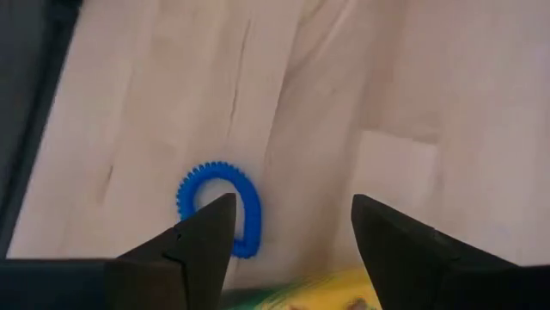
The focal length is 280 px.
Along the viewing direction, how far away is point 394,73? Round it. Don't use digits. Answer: Sixteen centimetres
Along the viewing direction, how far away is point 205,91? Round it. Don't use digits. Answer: Seventeen centimetres
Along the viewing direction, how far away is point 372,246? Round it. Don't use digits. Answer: Nine centimetres
